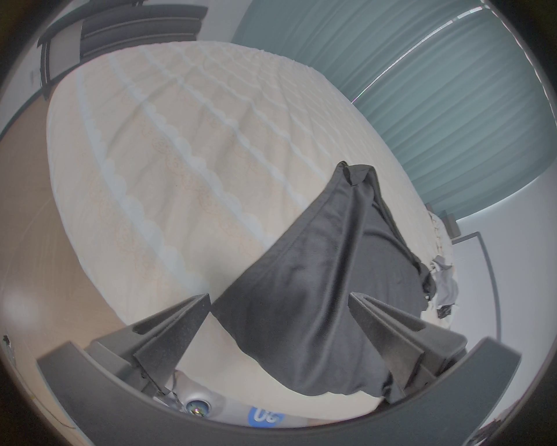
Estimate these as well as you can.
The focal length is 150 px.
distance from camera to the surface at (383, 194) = 0.36 meters
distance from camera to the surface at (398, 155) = 1.14 meters
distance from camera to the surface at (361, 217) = 0.24 meters
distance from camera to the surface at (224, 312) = 0.10 meters
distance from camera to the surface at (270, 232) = 0.15 meters
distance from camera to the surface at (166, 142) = 0.12 meters
